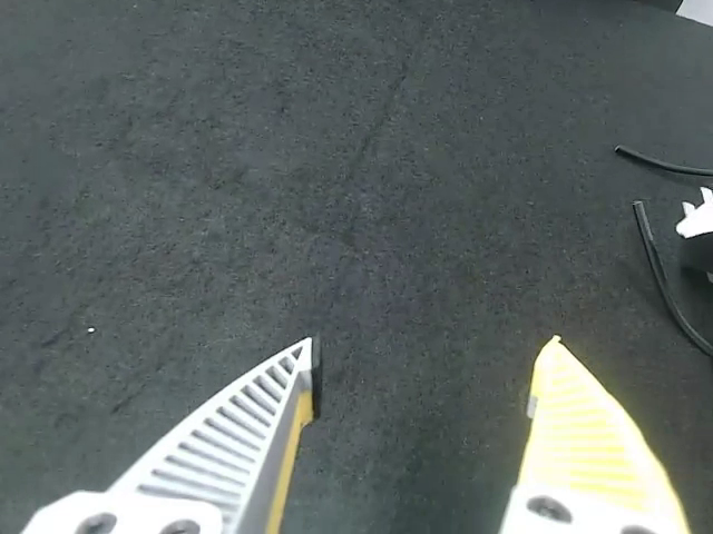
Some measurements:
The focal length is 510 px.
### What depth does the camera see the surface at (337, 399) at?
20.5 cm

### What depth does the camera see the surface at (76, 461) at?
18.7 cm

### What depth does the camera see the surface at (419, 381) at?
21.2 cm

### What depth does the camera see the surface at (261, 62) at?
29.0 cm

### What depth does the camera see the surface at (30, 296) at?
21.4 cm

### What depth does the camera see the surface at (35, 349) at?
20.5 cm

